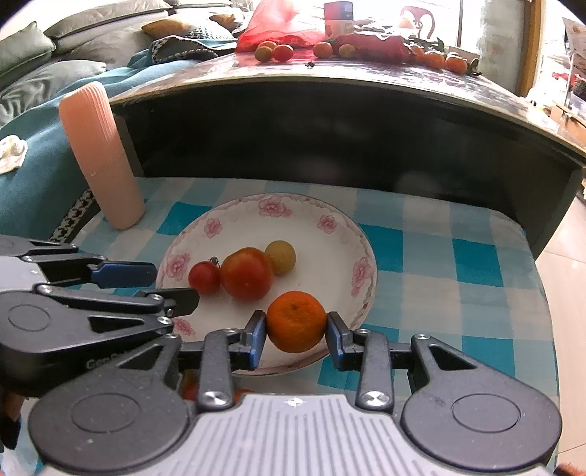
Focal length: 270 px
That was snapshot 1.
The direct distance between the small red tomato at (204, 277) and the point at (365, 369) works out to 6.8 inches.
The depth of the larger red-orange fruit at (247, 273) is 8.1 inches.
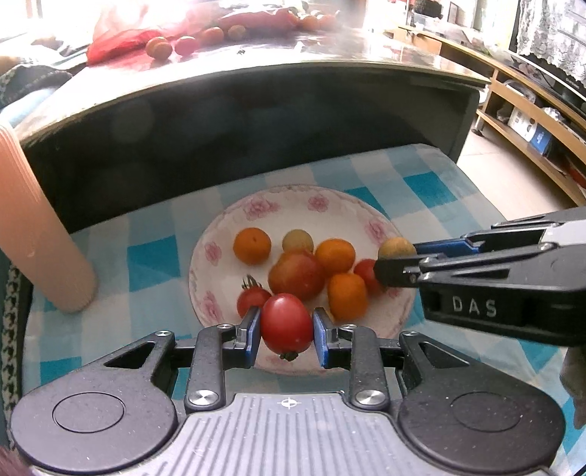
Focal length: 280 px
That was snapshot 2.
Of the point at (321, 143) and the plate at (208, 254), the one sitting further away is the point at (321, 143).
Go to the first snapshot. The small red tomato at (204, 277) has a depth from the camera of 8.6 inches.
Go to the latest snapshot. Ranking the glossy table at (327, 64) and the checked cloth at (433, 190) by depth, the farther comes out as the checked cloth.
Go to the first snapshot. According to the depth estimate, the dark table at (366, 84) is 8.2 inches from the camera.
